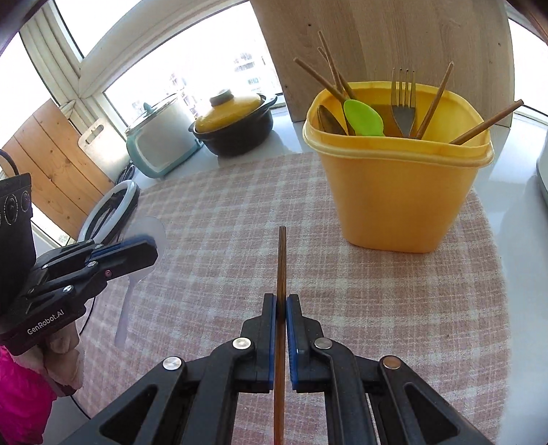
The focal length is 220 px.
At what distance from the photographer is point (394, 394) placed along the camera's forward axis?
0.149 feet

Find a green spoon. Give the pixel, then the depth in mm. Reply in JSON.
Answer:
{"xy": [362, 118], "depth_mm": 143}

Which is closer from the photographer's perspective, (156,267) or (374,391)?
(374,391)

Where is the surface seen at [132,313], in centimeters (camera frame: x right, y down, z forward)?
(-22.4, 13.7, 27.6)

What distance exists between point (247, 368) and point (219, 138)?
1.274 ft

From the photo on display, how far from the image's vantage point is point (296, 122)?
44.6 centimetres

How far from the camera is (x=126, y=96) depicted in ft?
1.770

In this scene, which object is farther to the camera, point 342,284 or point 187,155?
point 187,155

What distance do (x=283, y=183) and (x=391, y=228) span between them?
187 mm

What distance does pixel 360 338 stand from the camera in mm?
171

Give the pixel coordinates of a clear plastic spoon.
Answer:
(137, 275)

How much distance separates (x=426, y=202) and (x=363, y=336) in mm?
128

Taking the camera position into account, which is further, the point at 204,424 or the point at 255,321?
the point at 255,321

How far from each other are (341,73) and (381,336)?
42.8 cm

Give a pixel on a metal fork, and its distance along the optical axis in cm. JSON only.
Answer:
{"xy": [403, 97], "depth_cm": 16.0}

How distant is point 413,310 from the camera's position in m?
0.168

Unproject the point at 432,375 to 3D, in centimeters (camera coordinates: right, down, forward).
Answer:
(14.0, 13.0, 12.3)

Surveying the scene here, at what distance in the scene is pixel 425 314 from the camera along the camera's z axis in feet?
0.526

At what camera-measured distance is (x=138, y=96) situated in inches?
21.44

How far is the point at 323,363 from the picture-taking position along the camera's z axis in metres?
0.068
